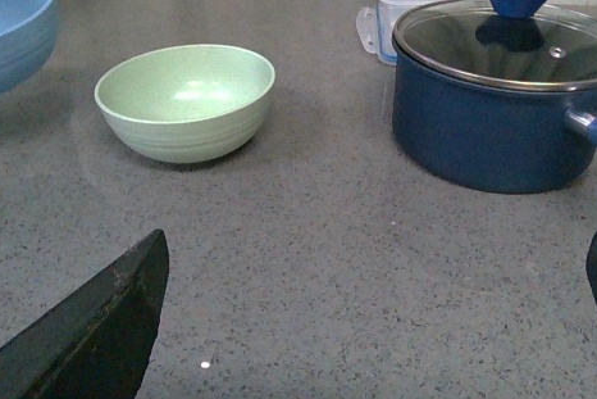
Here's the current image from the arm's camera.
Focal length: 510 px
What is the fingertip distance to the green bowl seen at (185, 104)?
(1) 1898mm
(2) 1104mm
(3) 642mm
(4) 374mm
4
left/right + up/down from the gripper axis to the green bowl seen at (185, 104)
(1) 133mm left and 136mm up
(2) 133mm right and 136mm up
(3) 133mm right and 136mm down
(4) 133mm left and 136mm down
4
